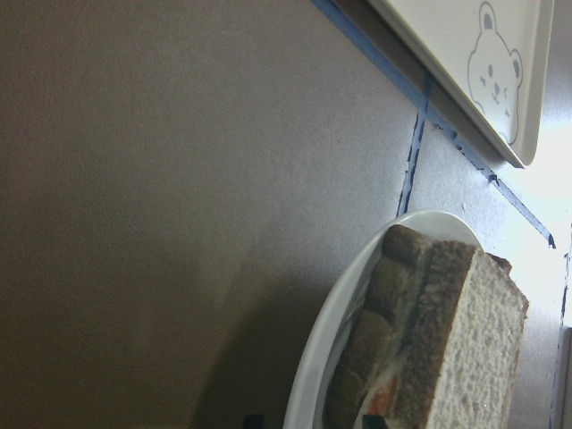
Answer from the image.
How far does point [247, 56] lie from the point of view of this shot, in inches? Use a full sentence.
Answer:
The range from the camera to point [247, 56] is 6.6 in.
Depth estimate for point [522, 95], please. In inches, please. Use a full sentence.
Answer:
Along the camera's viewing axis, point [522, 95] is 15.2 in out.
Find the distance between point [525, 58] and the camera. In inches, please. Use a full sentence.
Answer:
Point [525, 58] is at a depth of 15.4 in.
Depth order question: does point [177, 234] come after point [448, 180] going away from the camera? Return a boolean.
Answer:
False
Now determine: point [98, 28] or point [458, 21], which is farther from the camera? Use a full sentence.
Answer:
Looking at point [98, 28] and point [458, 21], the one further back is point [458, 21].
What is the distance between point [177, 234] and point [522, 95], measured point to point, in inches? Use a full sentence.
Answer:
distance from point [177, 234] to point [522, 95] is roughly 14.6 in
